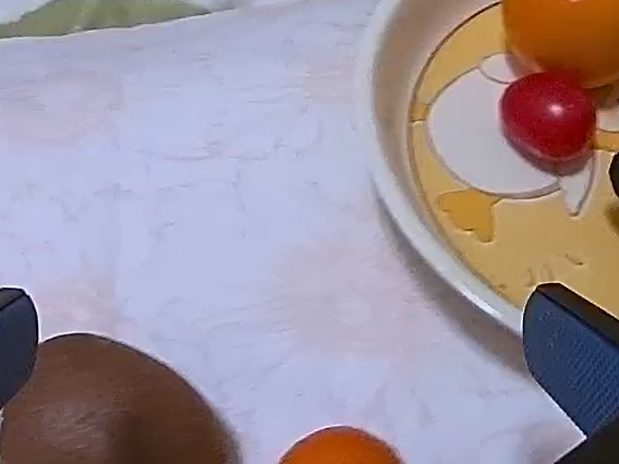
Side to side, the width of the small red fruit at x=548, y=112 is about 3 cm.
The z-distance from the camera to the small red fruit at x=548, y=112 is 26 cm.
